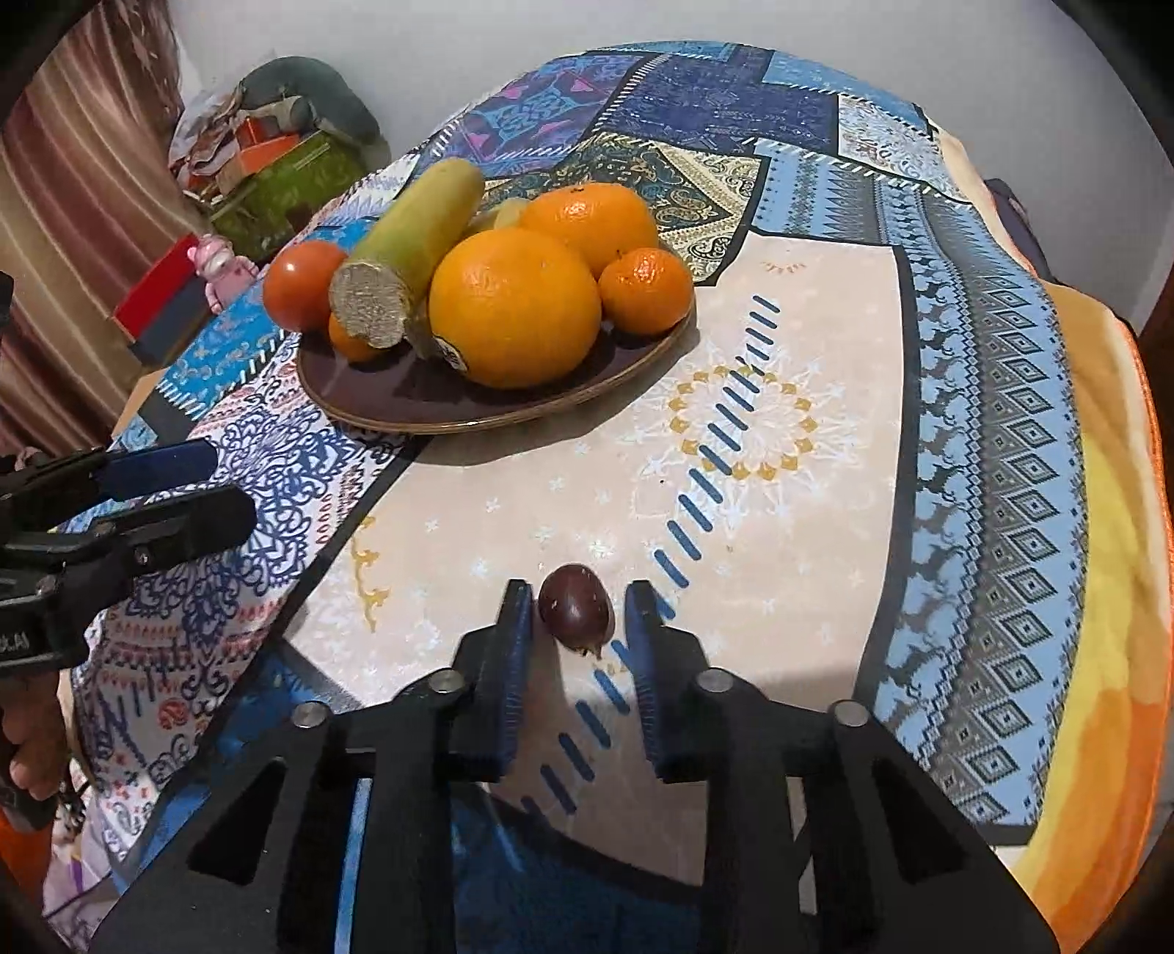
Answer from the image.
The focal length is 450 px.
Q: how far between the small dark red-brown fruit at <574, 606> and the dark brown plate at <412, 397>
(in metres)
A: Looks like 0.108 metres.
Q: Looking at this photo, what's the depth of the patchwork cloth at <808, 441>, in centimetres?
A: Maybe 13.9 centimetres.
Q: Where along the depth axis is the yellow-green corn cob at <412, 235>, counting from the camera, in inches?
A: 5.3 inches, roughly.
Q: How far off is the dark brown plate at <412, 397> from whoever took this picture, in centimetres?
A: Around 17.2 centimetres.
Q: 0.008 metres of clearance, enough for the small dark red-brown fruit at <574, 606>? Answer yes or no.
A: no
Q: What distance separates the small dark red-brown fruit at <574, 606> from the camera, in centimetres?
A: Its depth is about 11.7 centimetres.
